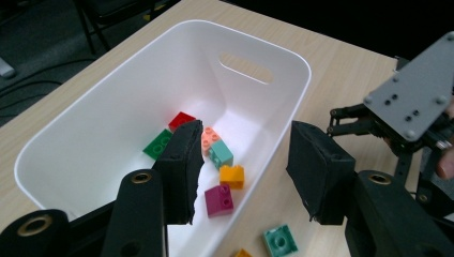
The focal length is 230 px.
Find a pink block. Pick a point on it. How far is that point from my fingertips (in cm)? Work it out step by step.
Where the fingertips would meet: pixel (246, 144), depth ~ 11.4 cm
Pink block: pixel (217, 195), depth ~ 28.7 cm
Ahead = object depth - fingertip depth = 28.7 - 11.4 = 17.3 cm
Right of the fingertips ~ -2.1 cm
Down from the fingertips ~ 7.5 cm
Straight-line distance = sqrt(ahead**2 + right**2 + down**2) = sqrt(17.3**2 + (-2.1)**2 + 7.5**2) = 19.0 cm
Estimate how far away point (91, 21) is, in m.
1.059
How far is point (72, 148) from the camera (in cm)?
23.1
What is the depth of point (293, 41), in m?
0.516
